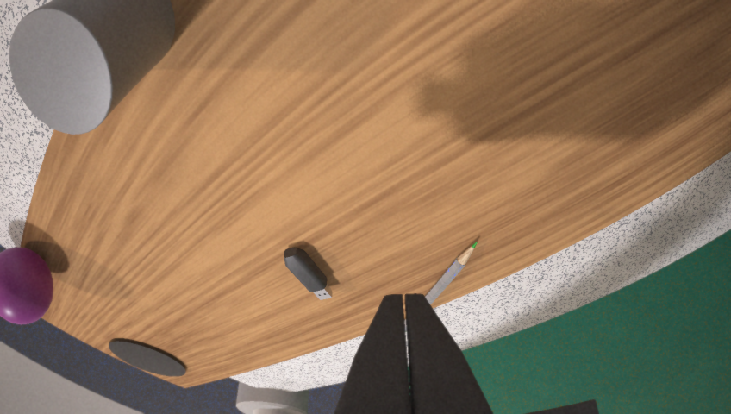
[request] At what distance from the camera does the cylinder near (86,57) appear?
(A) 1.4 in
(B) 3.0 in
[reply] (B) 3.0 in
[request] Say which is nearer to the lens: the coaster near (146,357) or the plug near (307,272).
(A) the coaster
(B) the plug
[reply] (B) the plug
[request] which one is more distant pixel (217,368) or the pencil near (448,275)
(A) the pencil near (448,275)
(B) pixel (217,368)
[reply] (B) pixel (217,368)
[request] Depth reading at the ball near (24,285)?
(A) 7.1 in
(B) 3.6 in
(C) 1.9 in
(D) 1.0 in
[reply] (A) 7.1 in
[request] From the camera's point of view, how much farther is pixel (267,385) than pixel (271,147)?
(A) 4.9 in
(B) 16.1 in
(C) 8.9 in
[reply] (C) 8.9 in
